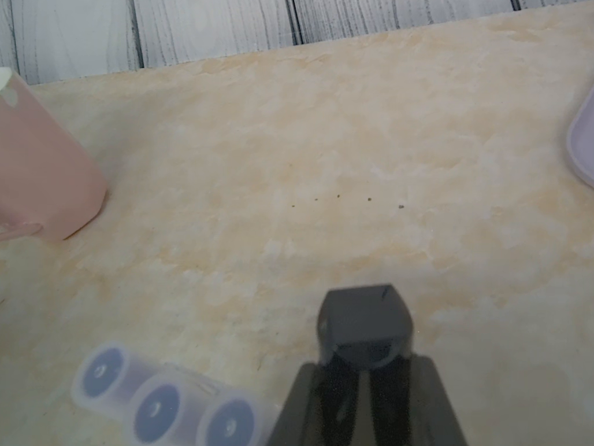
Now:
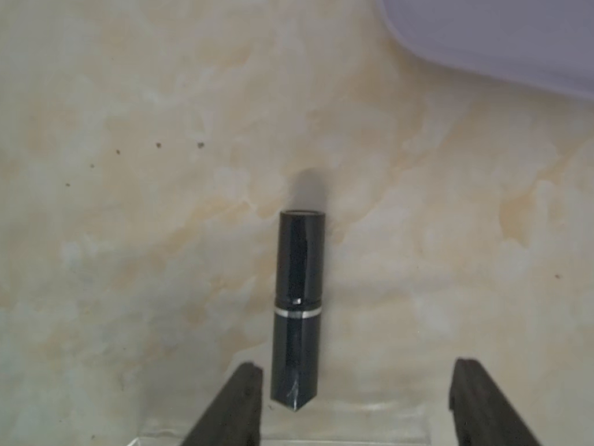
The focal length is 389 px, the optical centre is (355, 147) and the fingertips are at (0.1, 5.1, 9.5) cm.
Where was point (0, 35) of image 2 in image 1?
[294, 121]
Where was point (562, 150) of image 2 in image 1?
out of view
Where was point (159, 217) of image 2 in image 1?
[350, 244]
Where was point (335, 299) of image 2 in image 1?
[487, 354]
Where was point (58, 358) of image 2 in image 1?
[220, 323]
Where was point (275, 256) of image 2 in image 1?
[438, 300]
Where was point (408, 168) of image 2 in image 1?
[576, 266]
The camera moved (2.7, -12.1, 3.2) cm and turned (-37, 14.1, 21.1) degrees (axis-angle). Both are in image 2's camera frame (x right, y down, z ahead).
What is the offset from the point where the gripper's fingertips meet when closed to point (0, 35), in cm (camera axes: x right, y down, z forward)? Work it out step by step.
Same point in image 1: (294, 121)
Lens distortion: small
With the camera's turn undone = (294, 121) rotated by (37, -14.1, -21.1) degrees = (86, -138)
Parallax in y = -138 - 35 = -173 px
Pixels from centre = -138 - 147 = -285 px
Depth = (focal length · move down - pixels from centre · move ahead) / parallax = (389 · (-12.1) - (-285) · 3.2) / (-173) = (-4706.9 - (-912)) / (-173) = -3794.9 / (-173) = 21.9 cm
Right of the camera ≈ -20.0 cm
Down from the camera ≈ -6.0 cm
From the fingertips = (right, down, depth) - fingertips = (-20.0, -6.0, 21.9) - (0.1, 5.1, 9.5) = (-20.1, -11.1, 12.4) cm
If I closed now, would that point be between the fingertips? no
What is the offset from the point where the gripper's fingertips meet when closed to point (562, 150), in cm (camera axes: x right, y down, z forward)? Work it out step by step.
Same point in image 1: out of view, so can't triangulate
Depth by eye ≈ 16.0 cm
Right of the camera = (x - centre x) · depth / focal length = (562 - 355) · 16.0 / 389 = 8.5 cm
Down from the camera = (y - centre y) · depth / focal length = (150 - 147) · 16.0 / 389 = 0.1 cm
From the fingertips = (right, down, depth) - fingertips = (8.5, 0.1, 16.0) - (0.1, 5.1, 9.5) = (8.4, -5.0, 6.5) cm
If I closed now, would that point be between the fingertips? no
